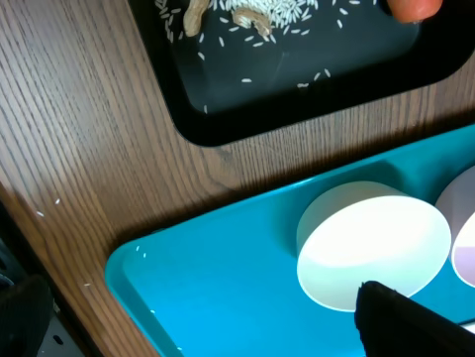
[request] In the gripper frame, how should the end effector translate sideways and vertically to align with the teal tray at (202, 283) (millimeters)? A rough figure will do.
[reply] 2 millimeters left / 168 millimeters down
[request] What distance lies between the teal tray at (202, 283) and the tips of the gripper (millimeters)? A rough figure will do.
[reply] approx. 246 millimeters
